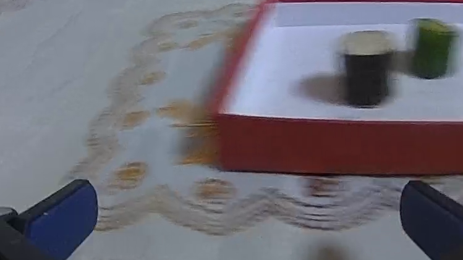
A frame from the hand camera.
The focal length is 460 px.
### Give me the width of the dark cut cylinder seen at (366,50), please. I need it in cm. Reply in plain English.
That'd be about 2.7 cm.

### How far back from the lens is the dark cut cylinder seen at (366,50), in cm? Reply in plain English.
Depth: 24.7 cm.

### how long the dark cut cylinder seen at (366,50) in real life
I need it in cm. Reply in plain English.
Somewhere around 4.5 cm.

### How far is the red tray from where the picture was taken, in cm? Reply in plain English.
Estimated at 30.6 cm.

